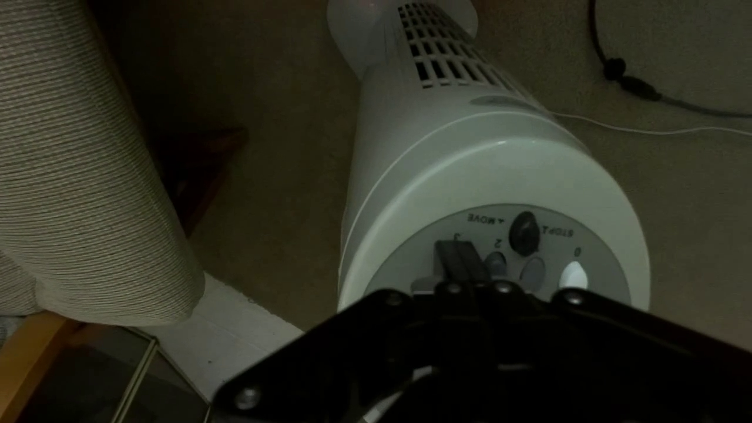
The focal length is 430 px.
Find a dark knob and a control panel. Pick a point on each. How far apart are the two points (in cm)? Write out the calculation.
Dark knob: pixel (524, 234), depth ~ 17.4 cm
Control panel: pixel (496, 231), depth ~ 17.6 cm
Gap in the image plane ~ 1.1 cm
Depth gap = 17.6 - 17.4 = 0.2 cm
Distance = sqrt(gap in the image plane**2 + depth gap**2) = sqrt(1.1**2 + 0.2**2) = 1.1 cm
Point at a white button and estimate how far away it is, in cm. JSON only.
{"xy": [573, 276], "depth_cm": 18.4}
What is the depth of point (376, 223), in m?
0.177
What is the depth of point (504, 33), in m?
0.838
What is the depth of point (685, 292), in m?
1.189
